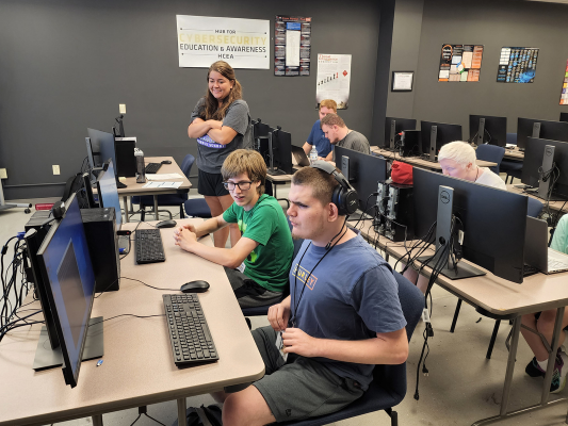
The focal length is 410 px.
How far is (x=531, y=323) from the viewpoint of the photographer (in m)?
2.05

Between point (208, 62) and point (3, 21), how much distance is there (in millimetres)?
2414

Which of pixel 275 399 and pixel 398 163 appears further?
pixel 398 163

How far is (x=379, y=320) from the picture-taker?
1.17 metres

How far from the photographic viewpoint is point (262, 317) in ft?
8.81

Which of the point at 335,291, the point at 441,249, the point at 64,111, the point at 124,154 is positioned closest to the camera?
the point at 335,291

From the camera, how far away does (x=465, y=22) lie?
6539 millimetres

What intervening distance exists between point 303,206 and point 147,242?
1.08 m

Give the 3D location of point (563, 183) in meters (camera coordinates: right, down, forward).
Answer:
(1.95, -0.20, 2.92)

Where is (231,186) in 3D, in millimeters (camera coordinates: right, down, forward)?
(-246, -122, 1912)

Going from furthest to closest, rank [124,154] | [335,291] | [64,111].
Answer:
[64,111] → [124,154] → [335,291]

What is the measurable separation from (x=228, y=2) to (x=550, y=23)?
546 cm

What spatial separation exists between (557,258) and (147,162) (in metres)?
3.79

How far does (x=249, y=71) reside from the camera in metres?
5.78

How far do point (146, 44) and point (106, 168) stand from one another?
3934mm

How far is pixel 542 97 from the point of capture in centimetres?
732

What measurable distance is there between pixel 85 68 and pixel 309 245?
489 cm

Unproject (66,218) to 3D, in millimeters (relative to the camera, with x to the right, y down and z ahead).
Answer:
(-610, 17, 1129)

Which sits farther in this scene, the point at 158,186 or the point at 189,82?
the point at 189,82

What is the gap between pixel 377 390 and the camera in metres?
1.39

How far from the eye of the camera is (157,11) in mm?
5184

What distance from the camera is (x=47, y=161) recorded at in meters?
5.22

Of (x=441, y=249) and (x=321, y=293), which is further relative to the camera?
(x=441, y=249)
